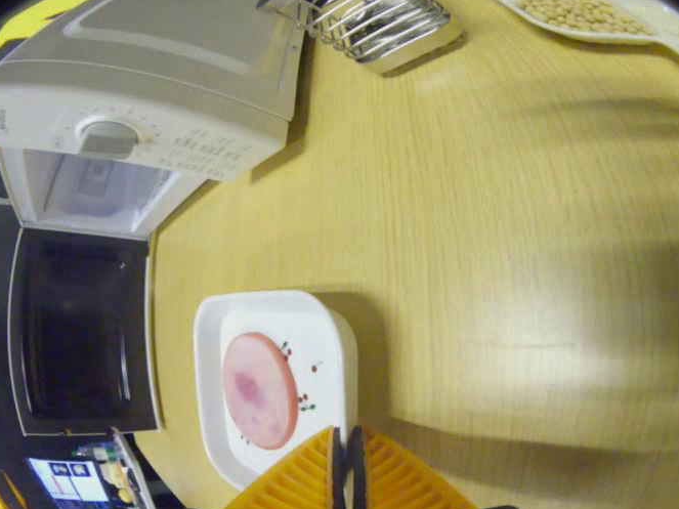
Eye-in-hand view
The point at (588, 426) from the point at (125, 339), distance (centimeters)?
54.0 cm.
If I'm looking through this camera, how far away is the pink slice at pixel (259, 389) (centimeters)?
18.6 cm.
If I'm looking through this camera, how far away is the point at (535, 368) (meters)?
0.106 m.
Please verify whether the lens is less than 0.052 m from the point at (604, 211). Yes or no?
No.
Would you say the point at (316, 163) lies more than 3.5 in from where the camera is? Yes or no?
Yes.
